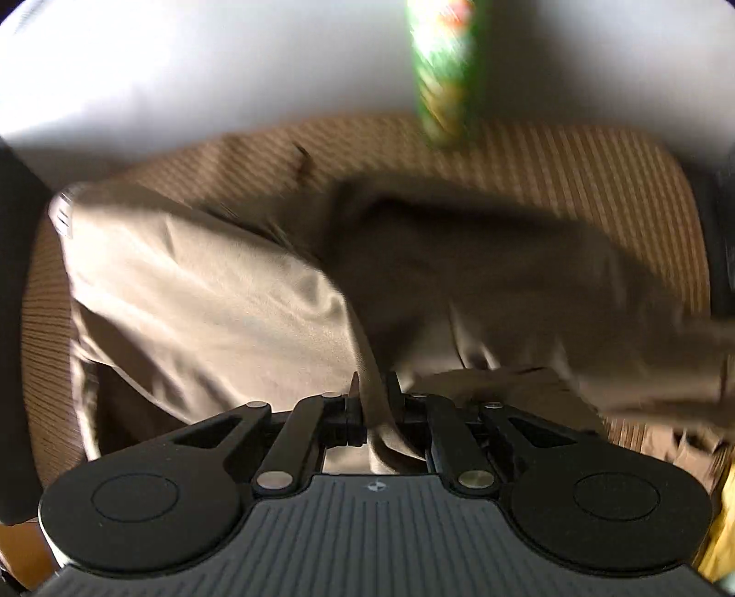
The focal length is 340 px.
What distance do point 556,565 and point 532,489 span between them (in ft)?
0.057

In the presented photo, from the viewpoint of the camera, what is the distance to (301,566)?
3.8 cm

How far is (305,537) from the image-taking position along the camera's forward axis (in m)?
0.044

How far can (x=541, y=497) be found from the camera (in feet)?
0.158

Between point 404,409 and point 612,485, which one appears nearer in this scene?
point 612,485

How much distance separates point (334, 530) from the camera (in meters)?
0.046

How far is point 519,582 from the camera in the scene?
0.032m

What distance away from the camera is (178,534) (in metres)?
0.039

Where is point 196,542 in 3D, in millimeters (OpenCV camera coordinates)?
(-26, 36, 38)

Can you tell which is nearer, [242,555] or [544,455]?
[242,555]

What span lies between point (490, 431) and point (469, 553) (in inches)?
1.67

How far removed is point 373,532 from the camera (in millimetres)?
45

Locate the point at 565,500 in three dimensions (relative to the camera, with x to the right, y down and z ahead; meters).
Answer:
(0.035, 0.034, 0.046)

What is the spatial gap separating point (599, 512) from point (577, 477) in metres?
0.011

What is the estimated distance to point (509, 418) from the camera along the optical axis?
0.267 feet

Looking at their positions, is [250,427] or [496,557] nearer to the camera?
[496,557]
